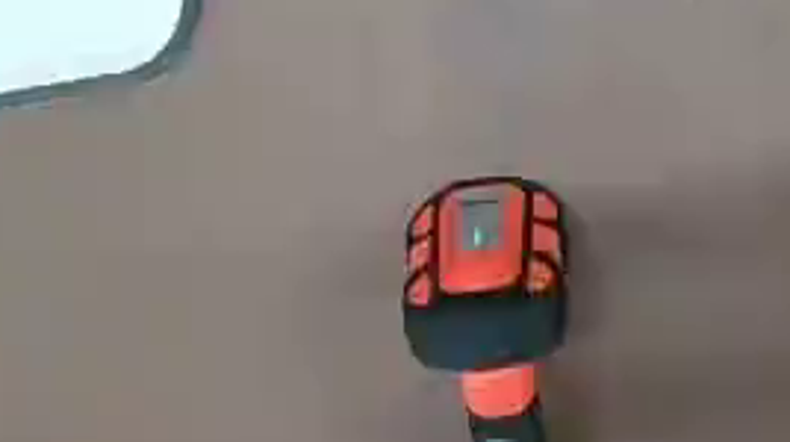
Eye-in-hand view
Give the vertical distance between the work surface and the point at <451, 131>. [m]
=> It's 0.000 m up.
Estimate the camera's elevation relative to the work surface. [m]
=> The camera is at 0.539 m.
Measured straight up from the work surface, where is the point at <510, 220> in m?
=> Its height is 0.048 m.
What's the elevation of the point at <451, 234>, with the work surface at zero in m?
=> Its height is 0.054 m.
